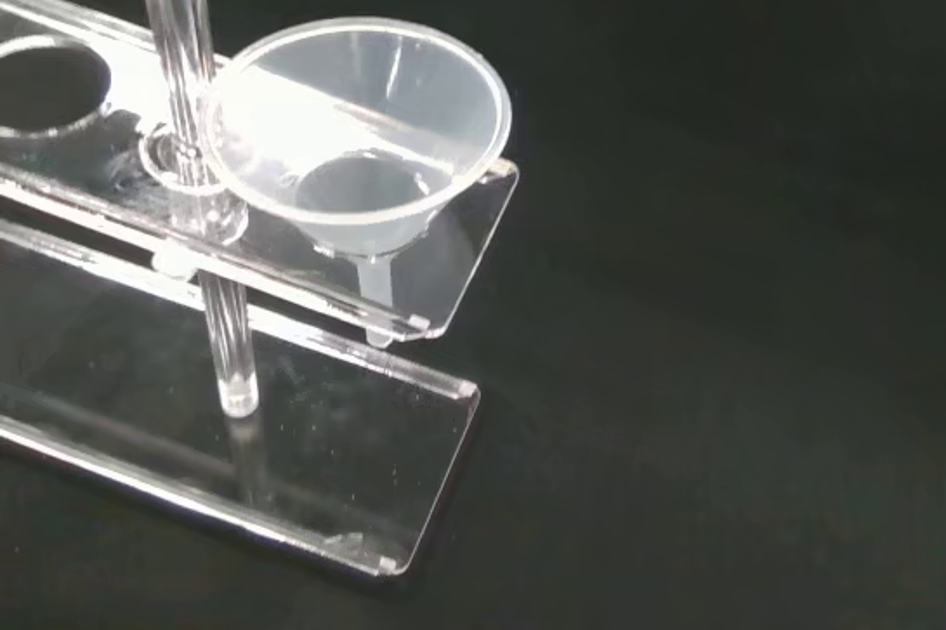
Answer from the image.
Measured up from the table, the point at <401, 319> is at 6.8in.
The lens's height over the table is 17.6in.
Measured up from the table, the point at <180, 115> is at 7.6in.
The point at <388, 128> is 7.2in above the table.
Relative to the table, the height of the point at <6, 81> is 6.8in.
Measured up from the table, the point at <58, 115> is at 6.8in.
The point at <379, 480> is 0.0in above the table.
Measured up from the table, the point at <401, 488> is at 0.0in.
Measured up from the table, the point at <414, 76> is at 7.8in.
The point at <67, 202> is 6.7in above the table.
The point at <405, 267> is 6.8in above the table.
